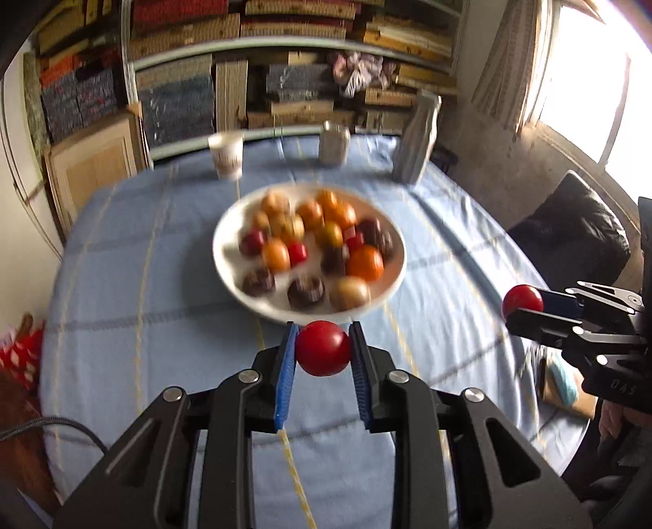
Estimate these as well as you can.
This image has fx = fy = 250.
Not the pixel distance, the real one: how far is the surface at column 256, row 272 from the surface at column 469, row 377?
[1] 11 inches
[2] 8 inches
1
Tell me if the surface at column 256, row 272 is beyond 20 inches from the camera.
[1] No
[2] Yes
1
How far back from the lens is the surface at column 347, row 302?
[1] 10 inches
[2] 16 inches
[3] 26 inches
[4] 6 inches
1
